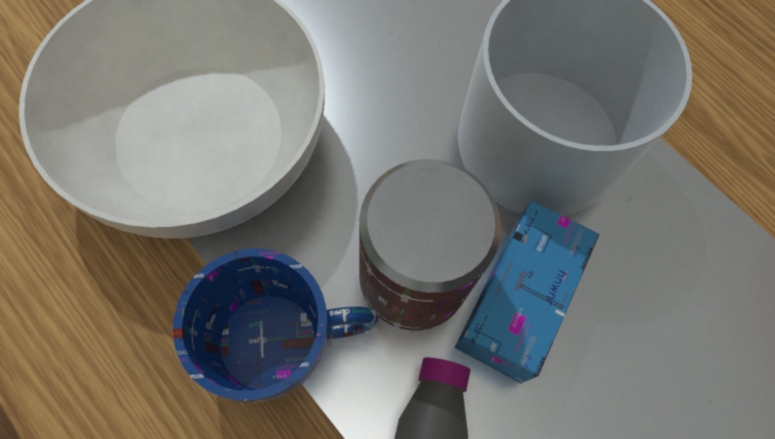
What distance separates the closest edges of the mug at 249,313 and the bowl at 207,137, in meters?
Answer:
0.023
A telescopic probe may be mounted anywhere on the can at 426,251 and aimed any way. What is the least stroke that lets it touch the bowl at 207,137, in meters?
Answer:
0.054
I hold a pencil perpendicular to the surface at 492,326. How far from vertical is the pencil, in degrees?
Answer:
0
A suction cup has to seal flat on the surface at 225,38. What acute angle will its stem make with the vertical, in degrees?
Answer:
47
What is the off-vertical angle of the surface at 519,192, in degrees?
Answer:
1
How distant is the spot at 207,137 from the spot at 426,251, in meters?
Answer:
0.212
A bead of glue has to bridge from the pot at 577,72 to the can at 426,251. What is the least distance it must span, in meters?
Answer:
0.044
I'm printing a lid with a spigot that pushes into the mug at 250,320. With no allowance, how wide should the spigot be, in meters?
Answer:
0.073
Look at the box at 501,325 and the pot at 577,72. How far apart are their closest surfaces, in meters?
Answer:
0.008
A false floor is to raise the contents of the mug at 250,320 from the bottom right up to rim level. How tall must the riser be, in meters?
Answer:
0.067
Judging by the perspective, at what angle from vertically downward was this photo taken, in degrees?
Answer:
21
